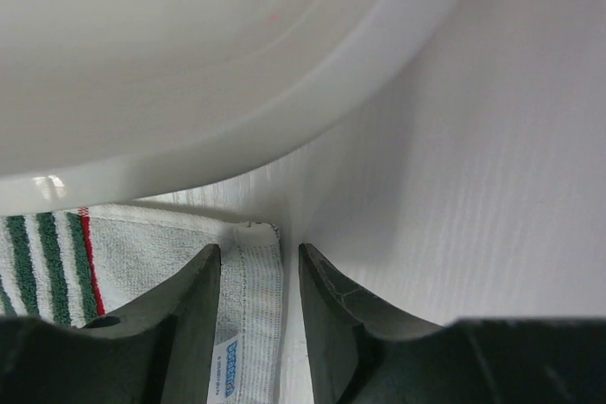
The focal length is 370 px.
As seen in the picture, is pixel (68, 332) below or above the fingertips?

Below.

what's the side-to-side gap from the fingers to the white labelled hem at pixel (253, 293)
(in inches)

0.1 inches left.

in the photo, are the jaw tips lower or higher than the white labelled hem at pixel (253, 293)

Higher.

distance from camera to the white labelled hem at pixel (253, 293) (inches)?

Roughly 6.5 inches.

